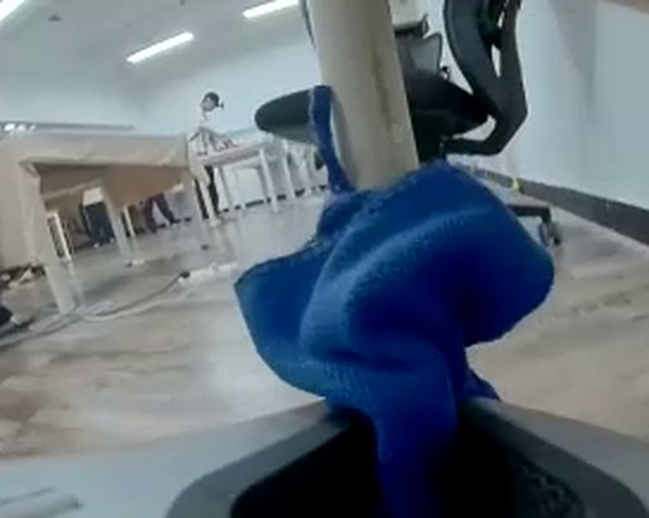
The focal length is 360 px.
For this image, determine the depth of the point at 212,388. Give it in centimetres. 59cm
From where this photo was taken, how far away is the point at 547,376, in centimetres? 36cm
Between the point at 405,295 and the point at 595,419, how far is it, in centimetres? 34cm
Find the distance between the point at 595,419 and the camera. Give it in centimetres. 27cm
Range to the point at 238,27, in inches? 208in
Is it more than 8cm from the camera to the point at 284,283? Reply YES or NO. YES
